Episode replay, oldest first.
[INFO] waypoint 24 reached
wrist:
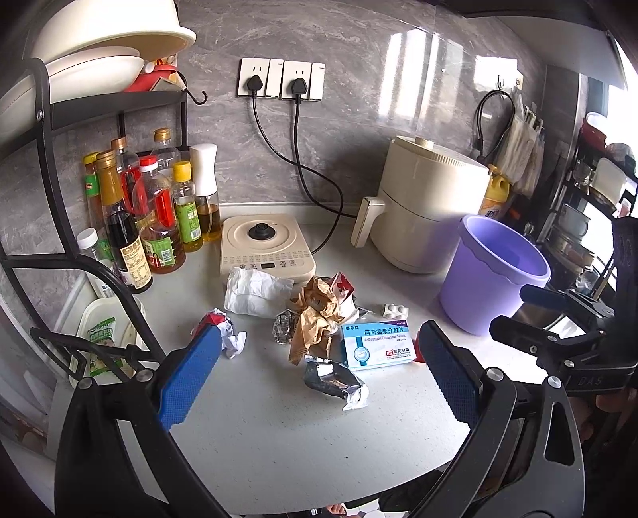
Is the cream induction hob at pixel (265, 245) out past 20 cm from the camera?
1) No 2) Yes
2) Yes
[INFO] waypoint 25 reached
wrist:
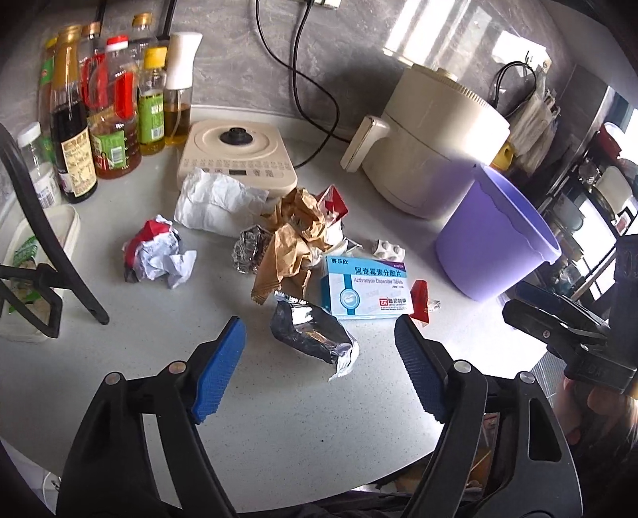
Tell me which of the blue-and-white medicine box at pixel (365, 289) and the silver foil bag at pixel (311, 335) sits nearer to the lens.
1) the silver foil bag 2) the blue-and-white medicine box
1) the silver foil bag
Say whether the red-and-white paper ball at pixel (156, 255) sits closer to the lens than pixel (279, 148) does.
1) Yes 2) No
1) Yes
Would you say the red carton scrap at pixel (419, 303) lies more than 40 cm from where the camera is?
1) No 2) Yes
1) No
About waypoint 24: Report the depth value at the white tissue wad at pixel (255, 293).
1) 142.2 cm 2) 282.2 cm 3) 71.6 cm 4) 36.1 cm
4) 36.1 cm
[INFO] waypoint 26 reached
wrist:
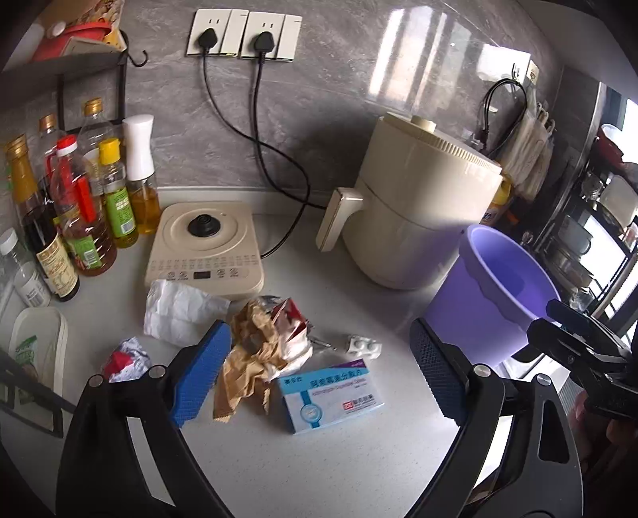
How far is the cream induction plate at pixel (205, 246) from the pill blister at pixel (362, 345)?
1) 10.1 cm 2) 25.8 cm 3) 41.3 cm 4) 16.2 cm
2) 25.8 cm
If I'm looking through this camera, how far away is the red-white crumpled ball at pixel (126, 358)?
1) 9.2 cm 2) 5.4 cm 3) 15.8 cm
3) 15.8 cm
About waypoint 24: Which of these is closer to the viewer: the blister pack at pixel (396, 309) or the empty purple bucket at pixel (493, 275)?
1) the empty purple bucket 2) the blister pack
1) the empty purple bucket
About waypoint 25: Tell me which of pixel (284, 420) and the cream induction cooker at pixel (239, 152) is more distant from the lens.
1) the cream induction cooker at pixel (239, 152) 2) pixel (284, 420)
1) the cream induction cooker at pixel (239, 152)
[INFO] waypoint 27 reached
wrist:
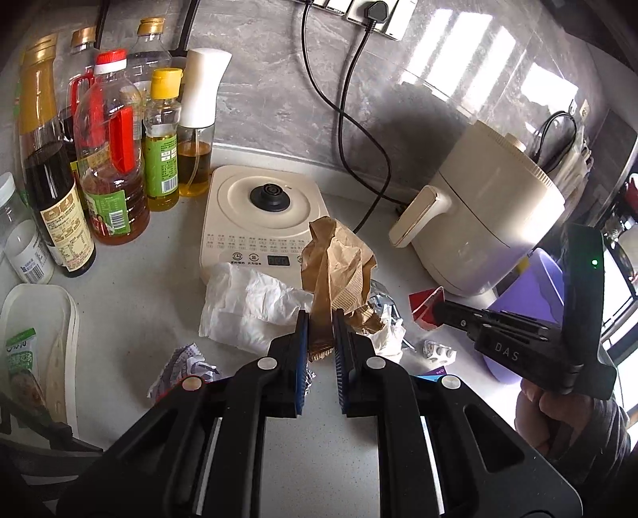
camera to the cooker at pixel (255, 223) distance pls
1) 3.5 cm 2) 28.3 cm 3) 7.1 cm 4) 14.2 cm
2) 28.3 cm
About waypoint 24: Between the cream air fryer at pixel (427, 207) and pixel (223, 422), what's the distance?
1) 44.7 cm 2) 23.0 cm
1) 44.7 cm
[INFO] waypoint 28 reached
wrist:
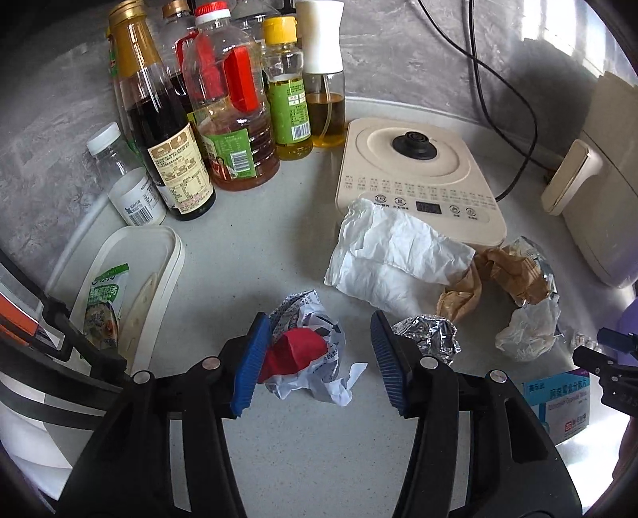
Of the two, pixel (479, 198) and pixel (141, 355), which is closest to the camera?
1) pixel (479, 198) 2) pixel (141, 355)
2) pixel (141, 355)
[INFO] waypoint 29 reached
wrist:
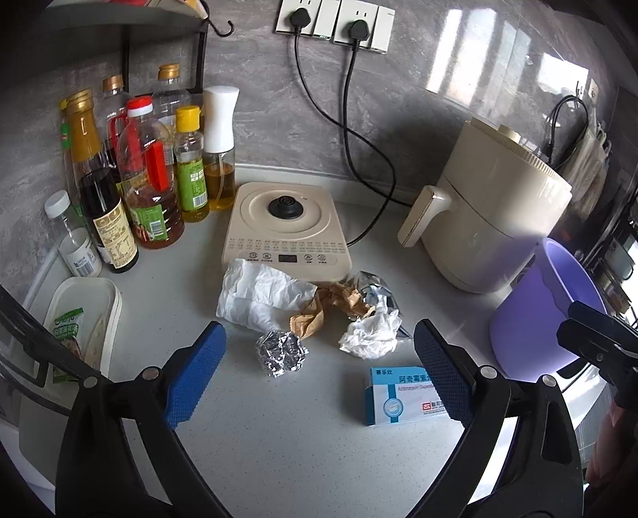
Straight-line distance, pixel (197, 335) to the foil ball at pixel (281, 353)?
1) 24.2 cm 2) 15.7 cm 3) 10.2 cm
3) 10.2 cm
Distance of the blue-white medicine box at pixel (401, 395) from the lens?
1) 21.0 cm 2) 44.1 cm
1) 21.0 cm
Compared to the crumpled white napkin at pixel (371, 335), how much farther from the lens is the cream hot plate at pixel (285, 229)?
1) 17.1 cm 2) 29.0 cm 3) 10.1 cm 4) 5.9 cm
3) 10.1 cm
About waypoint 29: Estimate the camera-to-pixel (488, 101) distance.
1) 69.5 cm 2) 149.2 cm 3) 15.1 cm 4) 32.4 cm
4) 32.4 cm
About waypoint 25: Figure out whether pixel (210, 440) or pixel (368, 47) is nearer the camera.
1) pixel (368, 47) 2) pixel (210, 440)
2) pixel (210, 440)
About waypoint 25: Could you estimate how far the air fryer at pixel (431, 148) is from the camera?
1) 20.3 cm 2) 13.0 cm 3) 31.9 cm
3) 31.9 cm
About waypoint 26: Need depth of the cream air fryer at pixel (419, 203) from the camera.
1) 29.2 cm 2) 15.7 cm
1) 29.2 cm
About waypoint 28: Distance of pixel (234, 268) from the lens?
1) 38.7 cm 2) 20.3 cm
2) 20.3 cm
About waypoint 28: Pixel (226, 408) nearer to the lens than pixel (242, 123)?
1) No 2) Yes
2) Yes
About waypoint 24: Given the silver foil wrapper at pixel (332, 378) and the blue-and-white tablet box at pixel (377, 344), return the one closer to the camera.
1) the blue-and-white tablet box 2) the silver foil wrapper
2) the silver foil wrapper
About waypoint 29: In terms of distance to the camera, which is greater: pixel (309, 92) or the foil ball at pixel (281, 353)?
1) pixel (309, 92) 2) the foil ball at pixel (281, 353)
1) pixel (309, 92)
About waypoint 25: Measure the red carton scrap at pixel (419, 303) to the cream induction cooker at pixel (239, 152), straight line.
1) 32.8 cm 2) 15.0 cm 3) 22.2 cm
1) 32.8 cm
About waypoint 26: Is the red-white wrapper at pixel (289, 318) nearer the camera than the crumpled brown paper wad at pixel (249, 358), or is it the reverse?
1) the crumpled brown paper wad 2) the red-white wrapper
1) the crumpled brown paper wad
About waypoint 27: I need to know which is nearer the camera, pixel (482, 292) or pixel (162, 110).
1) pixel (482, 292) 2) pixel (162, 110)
2) pixel (162, 110)
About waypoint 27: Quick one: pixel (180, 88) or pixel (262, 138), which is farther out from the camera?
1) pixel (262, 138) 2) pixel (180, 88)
1) pixel (262, 138)
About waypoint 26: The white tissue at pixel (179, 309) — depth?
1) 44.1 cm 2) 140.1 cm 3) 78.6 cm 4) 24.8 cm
4) 24.8 cm
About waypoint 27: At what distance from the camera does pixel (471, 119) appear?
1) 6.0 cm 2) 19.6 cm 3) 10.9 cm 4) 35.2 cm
4) 35.2 cm
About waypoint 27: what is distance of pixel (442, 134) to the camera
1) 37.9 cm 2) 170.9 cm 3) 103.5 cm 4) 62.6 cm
1) 37.9 cm
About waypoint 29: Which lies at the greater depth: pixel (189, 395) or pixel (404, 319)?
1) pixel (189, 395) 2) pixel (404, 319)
2) pixel (404, 319)
